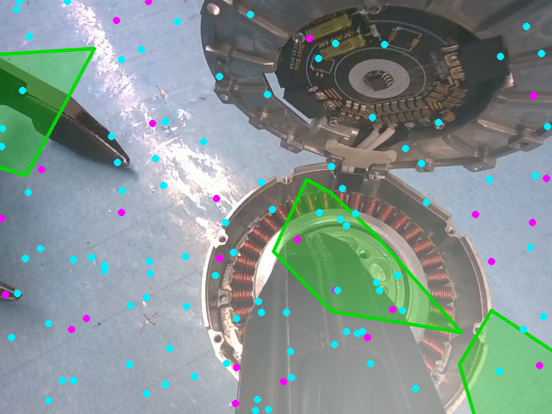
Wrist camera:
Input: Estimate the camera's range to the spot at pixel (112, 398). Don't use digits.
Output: One hundred thirty-eight millimetres.
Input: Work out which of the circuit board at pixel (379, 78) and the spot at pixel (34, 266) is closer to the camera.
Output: The circuit board at pixel (379, 78).
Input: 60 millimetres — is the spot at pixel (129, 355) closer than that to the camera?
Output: No.
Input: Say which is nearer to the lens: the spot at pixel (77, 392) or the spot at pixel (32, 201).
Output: The spot at pixel (77, 392).
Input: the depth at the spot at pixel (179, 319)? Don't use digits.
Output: One hundred fifty-one millimetres.
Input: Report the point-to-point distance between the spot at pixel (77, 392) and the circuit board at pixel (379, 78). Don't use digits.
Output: One hundred sixty-three millimetres.
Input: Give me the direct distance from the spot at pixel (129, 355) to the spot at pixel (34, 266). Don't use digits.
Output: Sixty-five millimetres.
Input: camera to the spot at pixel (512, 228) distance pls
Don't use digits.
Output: One hundred sixty-four millimetres.
